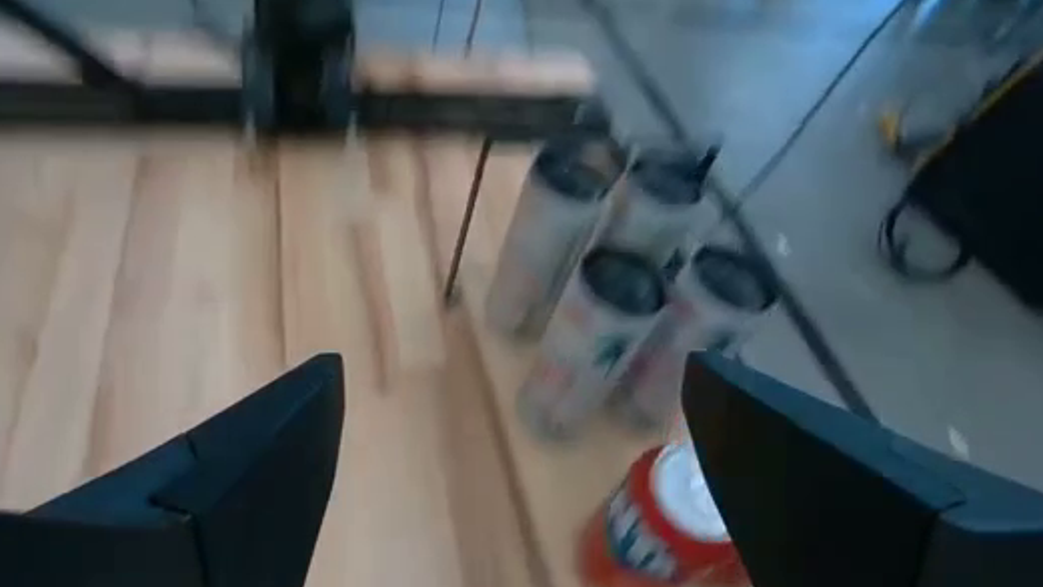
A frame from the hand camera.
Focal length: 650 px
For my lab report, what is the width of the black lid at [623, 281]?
5.1 cm
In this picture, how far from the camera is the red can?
33.2 cm
